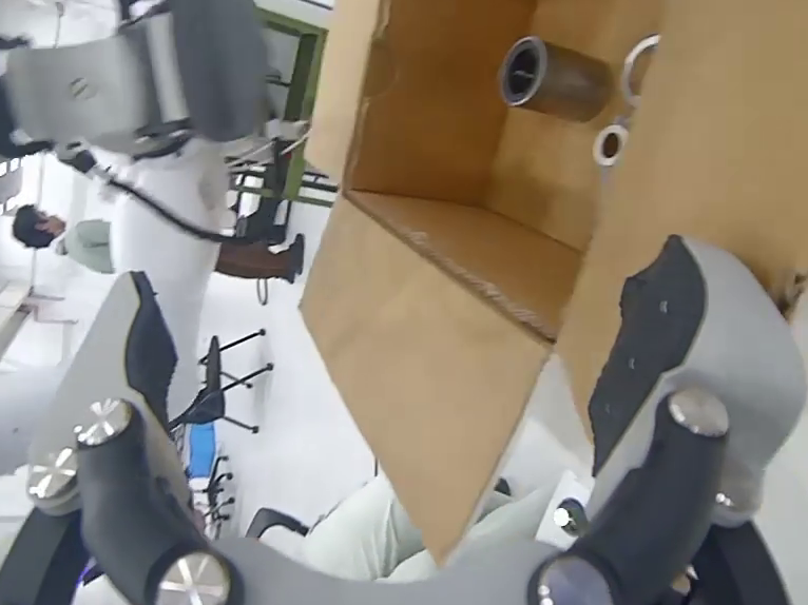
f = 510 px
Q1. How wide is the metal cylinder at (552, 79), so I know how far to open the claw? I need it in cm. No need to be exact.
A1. 5 cm

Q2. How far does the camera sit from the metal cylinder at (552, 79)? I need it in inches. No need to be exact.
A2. 14 in

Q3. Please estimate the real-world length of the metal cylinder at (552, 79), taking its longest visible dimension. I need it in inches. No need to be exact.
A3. 4 in

